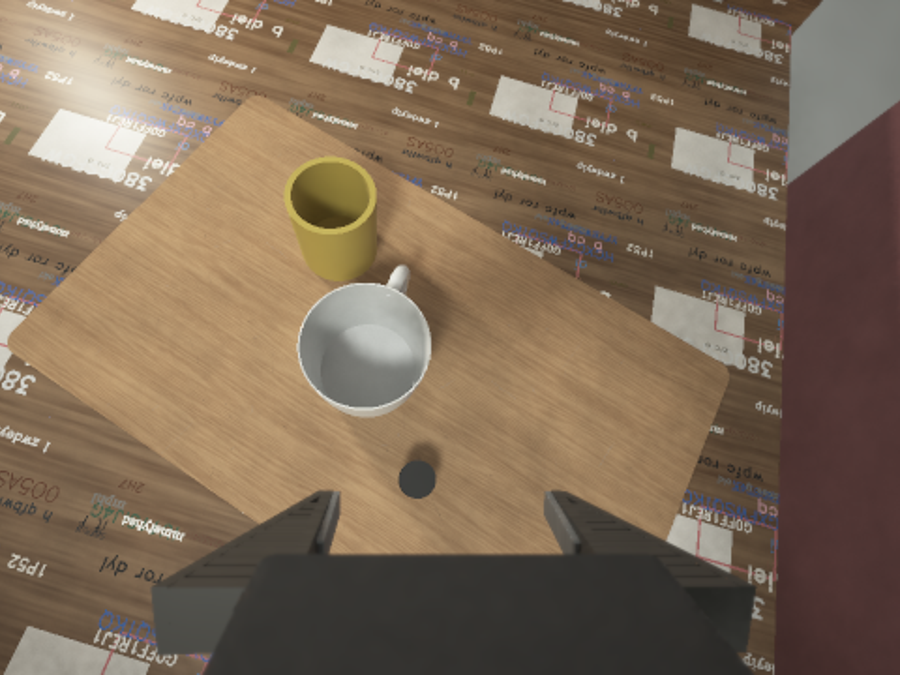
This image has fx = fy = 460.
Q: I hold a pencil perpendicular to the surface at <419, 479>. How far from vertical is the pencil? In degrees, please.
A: 0°.
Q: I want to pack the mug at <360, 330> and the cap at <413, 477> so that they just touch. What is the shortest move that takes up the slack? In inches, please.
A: 1.4 in.
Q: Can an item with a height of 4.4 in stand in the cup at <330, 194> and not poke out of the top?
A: No.
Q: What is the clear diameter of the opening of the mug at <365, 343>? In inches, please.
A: 3.2 in.
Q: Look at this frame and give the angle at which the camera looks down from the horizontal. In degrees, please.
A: 70°.
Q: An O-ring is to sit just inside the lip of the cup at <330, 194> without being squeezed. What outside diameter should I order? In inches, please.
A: 2.1 in.
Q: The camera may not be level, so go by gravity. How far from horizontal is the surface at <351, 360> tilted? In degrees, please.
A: 0°.
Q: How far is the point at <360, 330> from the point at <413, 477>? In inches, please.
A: 4.6 in.
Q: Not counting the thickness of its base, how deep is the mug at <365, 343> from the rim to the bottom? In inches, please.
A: 2.5 in.
